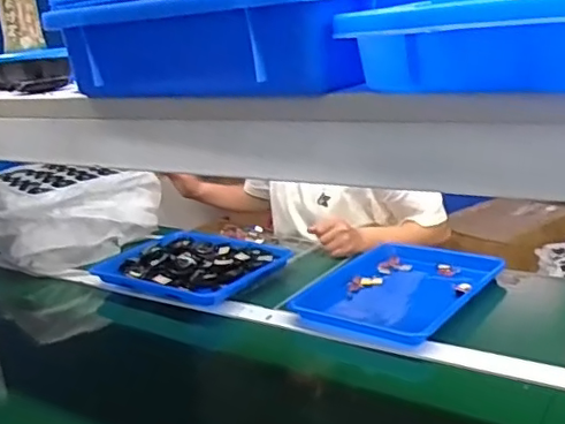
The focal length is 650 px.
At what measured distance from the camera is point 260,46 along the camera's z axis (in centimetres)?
36.6

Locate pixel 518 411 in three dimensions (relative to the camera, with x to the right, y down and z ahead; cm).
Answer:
(28.4, 24.0, 77.2)

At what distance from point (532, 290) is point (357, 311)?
0.28 meters

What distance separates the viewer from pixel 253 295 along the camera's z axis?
110.3 cm

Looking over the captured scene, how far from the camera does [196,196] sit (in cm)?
149.8

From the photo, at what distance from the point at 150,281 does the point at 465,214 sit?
1744mm

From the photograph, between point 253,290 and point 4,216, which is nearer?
point 253,290

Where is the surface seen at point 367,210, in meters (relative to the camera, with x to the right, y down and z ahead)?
(0.173, -0.004, 1.305)

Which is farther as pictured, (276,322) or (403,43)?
(276,322)

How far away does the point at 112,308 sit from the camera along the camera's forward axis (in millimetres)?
1236

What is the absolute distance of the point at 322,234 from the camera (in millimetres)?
1214

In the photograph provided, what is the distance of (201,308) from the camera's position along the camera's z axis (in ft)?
3.41

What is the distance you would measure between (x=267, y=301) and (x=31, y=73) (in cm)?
65.7

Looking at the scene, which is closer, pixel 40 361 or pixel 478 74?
pixel 478 74

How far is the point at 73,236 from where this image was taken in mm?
1316

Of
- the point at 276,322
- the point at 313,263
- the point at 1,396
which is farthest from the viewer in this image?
the point at 1,396

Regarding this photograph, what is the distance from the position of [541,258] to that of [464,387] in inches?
42.65

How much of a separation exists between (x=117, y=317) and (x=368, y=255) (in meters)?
0.50

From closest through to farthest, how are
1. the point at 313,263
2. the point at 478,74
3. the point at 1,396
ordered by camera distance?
the point at 478,74, the point at 313,263, the point at 1,396

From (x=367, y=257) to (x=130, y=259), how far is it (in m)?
0.45

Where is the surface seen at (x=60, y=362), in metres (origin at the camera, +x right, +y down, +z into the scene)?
(-0.584, 0.395, 1.730)

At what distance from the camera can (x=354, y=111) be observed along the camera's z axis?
1.237 ft

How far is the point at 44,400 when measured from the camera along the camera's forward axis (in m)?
1.75
